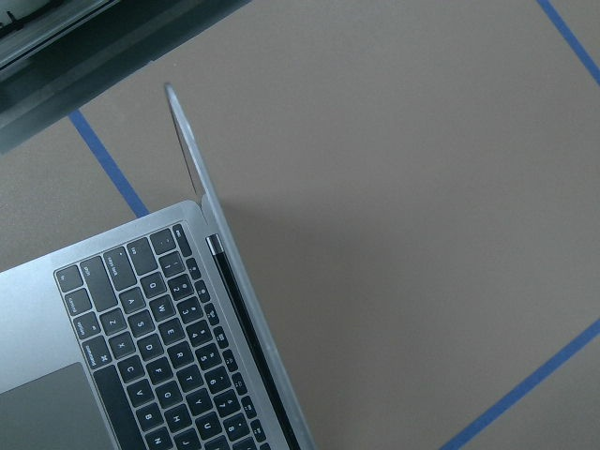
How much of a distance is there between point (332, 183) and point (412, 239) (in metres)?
0.08

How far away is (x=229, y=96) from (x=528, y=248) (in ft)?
0.96

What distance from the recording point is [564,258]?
1.256 ft

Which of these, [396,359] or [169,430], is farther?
[396,359]

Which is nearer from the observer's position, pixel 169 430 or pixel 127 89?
pixel 169 430

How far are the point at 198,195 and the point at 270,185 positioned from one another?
6.1 centimetres

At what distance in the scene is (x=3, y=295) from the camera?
0.34 meters

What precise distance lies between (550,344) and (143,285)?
346mm

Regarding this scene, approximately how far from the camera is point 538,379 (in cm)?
37.1

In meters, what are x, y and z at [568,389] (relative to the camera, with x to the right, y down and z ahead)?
(0.231, 0.140, 0.373)

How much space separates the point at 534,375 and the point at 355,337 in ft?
0.52

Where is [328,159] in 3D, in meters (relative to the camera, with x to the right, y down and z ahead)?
(0.025, -0.058, 0.377)

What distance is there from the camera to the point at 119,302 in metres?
0.34

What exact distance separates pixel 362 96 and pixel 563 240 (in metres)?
0.22

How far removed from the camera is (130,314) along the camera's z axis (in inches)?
13.42

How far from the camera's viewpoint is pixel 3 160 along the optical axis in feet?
1.17

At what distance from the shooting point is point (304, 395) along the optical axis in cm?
35.7

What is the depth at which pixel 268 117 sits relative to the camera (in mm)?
377

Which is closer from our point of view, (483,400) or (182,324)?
(182,324)

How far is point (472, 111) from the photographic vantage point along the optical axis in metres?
0.39

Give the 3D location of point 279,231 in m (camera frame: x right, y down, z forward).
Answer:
(-0.017, 0.004, 0.369)
